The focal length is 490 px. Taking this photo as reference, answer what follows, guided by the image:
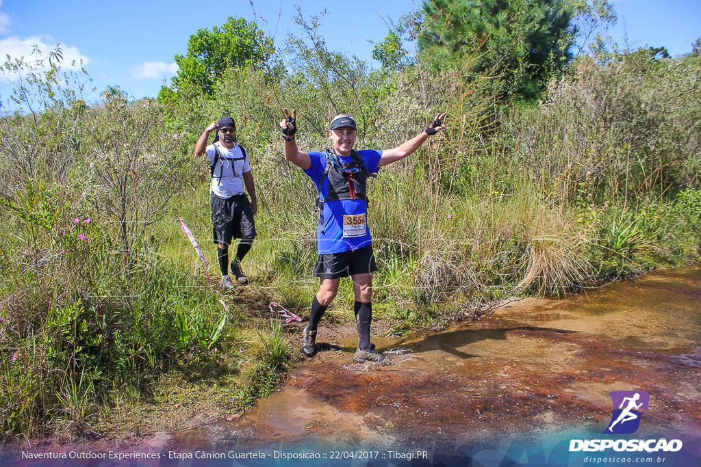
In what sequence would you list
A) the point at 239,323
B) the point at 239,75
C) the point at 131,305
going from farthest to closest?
the point at 239,75 > the point at 239,323 > the point at 131,305

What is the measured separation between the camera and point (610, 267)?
6.70 meters

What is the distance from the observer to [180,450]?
2.99 m

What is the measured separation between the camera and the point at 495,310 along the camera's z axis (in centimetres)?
554

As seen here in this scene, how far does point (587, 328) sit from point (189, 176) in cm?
515

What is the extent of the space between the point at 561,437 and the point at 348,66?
19.1 feet

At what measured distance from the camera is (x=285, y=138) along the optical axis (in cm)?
362

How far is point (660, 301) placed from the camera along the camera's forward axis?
5.75 m

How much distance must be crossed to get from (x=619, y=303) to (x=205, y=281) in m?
4.66

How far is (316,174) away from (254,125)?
4407mm

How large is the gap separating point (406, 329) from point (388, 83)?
4.48 m

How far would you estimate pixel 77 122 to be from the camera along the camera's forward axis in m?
4.41

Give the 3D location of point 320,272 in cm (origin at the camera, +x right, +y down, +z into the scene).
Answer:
(-26, 34, 423)

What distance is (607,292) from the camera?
20.1 ft

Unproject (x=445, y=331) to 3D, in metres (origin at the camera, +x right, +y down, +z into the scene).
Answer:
(0.97, 1.00, 4.95)

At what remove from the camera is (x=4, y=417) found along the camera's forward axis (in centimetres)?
295

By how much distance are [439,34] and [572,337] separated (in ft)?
31.0

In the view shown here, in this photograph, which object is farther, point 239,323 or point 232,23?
point 232,23

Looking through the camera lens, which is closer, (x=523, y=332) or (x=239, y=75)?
(x=523, y=332)

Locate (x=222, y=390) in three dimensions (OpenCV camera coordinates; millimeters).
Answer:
(-941, 1154, 3572)

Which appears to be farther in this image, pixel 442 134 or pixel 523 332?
pixel 442 134

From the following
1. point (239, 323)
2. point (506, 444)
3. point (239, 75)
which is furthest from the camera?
point (239, 75)

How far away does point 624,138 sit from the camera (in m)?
7.96
